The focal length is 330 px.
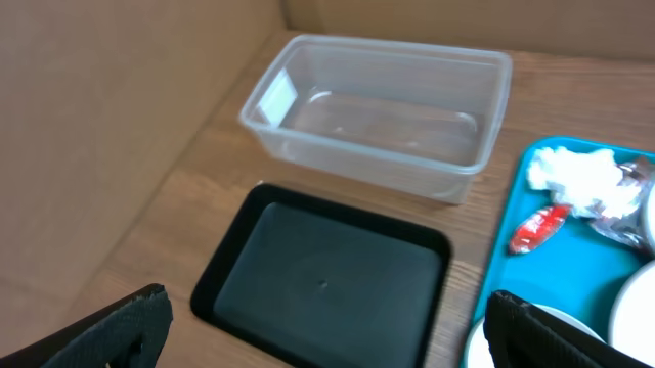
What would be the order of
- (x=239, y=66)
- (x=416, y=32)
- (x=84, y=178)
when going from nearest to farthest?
1. (x=84, y=178)
2. (x=416, y=32)
3. (x=239, y=66)

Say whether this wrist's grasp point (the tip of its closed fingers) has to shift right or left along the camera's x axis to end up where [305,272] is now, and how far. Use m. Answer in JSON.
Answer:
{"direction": "left", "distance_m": 0.029}

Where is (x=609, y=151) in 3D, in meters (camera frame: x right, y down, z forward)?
(0.314, -0.038, 0.367)

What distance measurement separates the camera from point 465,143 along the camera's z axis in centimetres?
47.0

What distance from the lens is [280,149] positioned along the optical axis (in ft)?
1.608

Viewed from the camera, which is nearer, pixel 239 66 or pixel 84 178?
pixel 84 178

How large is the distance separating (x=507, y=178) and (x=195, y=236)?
441 millimetres

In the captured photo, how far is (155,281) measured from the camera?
1.536 ft

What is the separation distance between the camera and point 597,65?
0.492m

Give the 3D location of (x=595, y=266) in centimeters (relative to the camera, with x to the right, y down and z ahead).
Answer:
(28.6, 8.7, 35.3)

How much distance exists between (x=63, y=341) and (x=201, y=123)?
0.594 meters

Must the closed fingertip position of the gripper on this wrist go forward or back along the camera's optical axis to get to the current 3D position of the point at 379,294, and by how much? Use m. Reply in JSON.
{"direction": "forward", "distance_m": 0.294}

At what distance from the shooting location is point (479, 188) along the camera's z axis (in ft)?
1.413

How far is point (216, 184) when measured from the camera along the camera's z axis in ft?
1.752

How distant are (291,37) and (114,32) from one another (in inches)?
13.85

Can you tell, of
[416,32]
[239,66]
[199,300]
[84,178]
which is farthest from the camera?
[239,66]

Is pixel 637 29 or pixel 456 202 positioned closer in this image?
pixel 456 202

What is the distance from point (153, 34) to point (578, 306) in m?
0.633

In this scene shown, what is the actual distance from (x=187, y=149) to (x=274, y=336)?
0.366m

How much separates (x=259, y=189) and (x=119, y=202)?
22.9 cm

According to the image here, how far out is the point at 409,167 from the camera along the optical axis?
0.374m

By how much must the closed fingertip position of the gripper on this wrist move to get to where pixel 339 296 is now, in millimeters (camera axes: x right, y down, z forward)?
(14, 100, 303)

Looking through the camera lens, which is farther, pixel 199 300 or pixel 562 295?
pixel 199 300

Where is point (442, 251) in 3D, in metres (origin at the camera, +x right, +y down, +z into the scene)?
(0.133, 0.078, 0.387)

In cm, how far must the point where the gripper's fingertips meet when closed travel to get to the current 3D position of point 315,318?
32.1

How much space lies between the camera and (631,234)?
1.108 ft

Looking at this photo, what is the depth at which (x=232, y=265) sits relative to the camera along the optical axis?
1.474 feet
